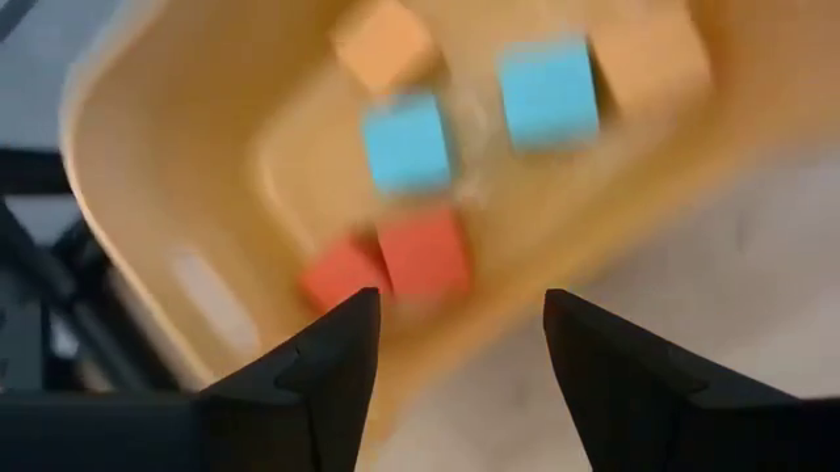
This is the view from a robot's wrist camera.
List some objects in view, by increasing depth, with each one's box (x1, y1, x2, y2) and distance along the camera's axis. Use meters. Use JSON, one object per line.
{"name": "orange cube", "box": [591, 4, 711, 117], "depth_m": 0.138}
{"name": "blue cube", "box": [499, 38, 598, 151], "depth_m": 0.145}
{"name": "orange cube", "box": [333, 0, 438, 96], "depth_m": 0.155}
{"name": "blue cube", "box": [364, 93, 452, 193], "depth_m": 0.155}
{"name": "orange cube", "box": [378, 205, 471, 302], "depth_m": 0.159}
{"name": "orange cube", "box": [301, 237, 391, 315], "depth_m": 0.168}
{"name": "yellow plastic bin", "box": [63, 0, 840, 441], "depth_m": 0.177}

